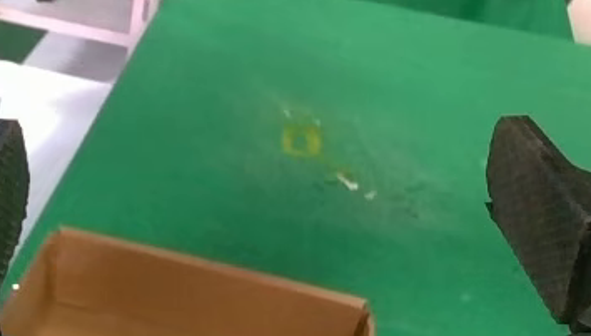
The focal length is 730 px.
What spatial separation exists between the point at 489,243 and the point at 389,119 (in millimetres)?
145

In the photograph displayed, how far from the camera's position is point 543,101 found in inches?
28.31

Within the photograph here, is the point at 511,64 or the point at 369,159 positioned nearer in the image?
the point at 369,159

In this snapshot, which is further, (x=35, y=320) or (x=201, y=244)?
(x=201, y=244)

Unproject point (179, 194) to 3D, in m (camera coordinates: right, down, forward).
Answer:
(-0.083, 0.019, 0.517)

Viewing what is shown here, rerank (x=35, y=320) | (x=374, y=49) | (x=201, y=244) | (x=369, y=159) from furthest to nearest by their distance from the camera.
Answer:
(x=374, y=49)
(x=369, y=159)
(x=201, y=244)
(x=35, y=320)

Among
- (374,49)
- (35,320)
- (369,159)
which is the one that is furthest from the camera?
(374,49)

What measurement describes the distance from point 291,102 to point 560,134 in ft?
0.79

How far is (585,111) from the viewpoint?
2.353ft

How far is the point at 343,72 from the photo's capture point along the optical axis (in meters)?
0.69

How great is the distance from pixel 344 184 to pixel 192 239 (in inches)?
5.33

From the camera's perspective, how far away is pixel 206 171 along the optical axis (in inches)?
21.34

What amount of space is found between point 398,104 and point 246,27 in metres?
0.17

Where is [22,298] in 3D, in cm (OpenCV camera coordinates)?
(-14.2, 6.8, 37.2)

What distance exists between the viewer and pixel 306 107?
63.3 cm

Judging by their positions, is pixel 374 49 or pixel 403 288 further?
pixel 374 49

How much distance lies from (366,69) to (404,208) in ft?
0.62

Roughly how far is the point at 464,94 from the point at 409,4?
702 millimetres

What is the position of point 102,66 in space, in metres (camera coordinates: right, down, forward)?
(-0.512, -0.269, 1.870)

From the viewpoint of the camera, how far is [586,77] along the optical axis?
0.77 m

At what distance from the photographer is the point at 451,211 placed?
0.57m

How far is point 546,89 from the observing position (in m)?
0.74

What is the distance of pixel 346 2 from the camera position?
2.655ft
